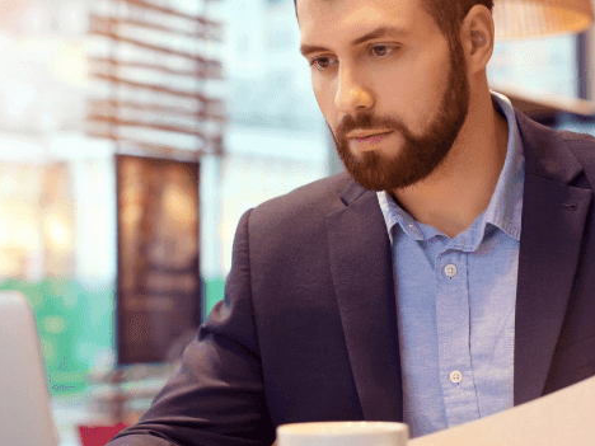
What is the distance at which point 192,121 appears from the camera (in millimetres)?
5088

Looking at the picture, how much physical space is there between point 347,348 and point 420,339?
10cm

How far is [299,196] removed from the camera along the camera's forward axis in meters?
1.74

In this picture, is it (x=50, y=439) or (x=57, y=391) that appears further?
(x=57, y=391)

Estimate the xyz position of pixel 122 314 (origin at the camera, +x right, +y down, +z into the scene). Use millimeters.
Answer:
(-725, 382, 4746)

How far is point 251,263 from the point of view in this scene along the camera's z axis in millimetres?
1680

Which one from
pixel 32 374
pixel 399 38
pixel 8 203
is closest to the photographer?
pixel 32 374

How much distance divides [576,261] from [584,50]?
6.11 meters

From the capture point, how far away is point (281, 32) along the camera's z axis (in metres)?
5.38

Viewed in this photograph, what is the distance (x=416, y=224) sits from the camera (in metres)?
1.61

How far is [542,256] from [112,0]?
11.8 feet

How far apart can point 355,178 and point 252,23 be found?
3.91 metres

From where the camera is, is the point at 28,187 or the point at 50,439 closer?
the point at 50,439

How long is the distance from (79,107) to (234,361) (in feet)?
10.5

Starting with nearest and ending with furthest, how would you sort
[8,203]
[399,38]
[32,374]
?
[32,374], [399,38], [8,203]

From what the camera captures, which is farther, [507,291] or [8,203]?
[8,203]

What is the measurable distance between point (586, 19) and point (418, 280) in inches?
48.3

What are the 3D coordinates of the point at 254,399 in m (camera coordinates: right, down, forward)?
(-0.06, 0.25, 1.61)

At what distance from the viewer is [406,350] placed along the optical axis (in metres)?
1.55

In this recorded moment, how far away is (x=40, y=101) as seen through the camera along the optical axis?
4.50 metres

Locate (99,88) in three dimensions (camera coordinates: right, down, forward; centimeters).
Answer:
(-81, -56, 472)

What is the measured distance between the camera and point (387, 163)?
1.48 metres

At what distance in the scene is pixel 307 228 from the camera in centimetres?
167
